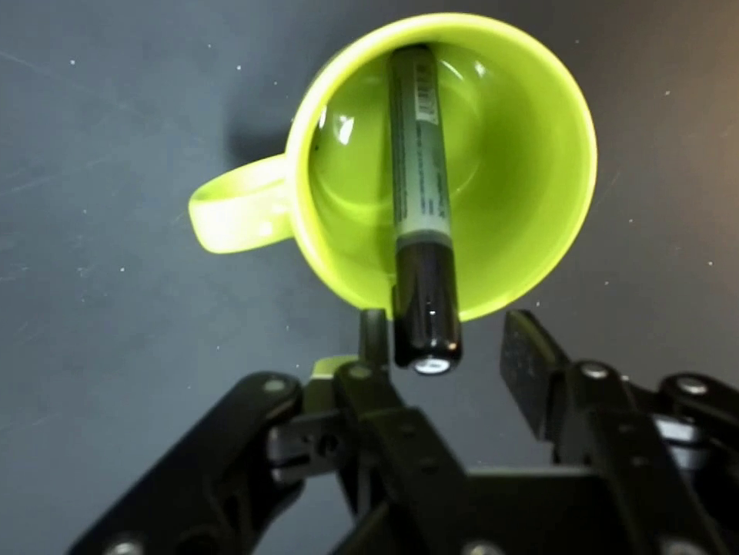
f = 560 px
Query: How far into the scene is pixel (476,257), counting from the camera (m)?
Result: About 0.194 metres.
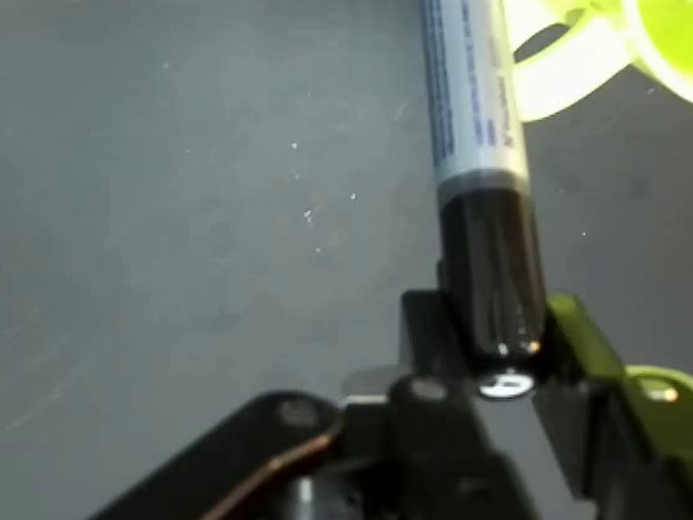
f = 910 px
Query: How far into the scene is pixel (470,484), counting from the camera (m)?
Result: About 0.099 metres.
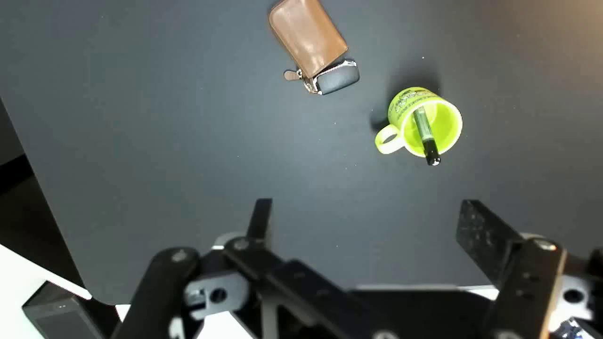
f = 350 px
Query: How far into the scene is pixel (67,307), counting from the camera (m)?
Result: About 1.120 metres.
